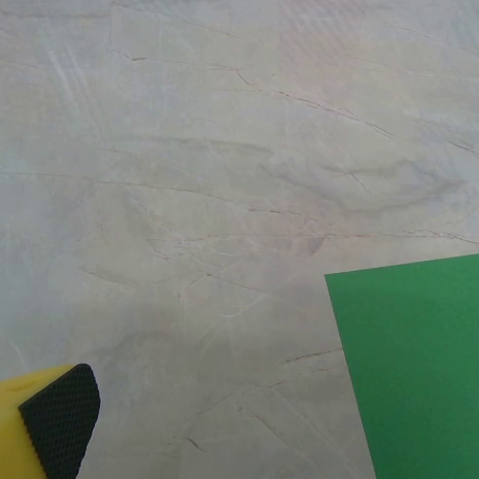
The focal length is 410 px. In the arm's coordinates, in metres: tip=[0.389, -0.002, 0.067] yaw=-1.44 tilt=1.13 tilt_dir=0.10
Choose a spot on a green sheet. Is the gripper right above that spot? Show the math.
Green sheet: at (430, 329)
Where the gripper would land: (283, 436)
Error right in the image ≈ 0.056 m
Error up in the image ≈ 0.037 m
Image right, in the arm's axes = (cos(yaw), sin(yaw)) = (cos(-1.44), sin(-1.44)) = (0.130, -0.991)
Image up, in the arm's axes = (-sin(yaw), cos(yaw)) = (0.991, 0.130)
Move = error right × image right + error up × image up = 0.056 × (0.130, -0.991) + 0.037 × (0.991, 0.130) = (0.044, -0.051) m
Goal = tip + move = (0.389, -0.002) + (0.044, -0.051) = (0.433, -0.053) m
Length of the move = √(0.044² + (-0.051)²) = 0.067 m
Lined up (within 0.02 m)? 0.067 ≥ 0.02, so no
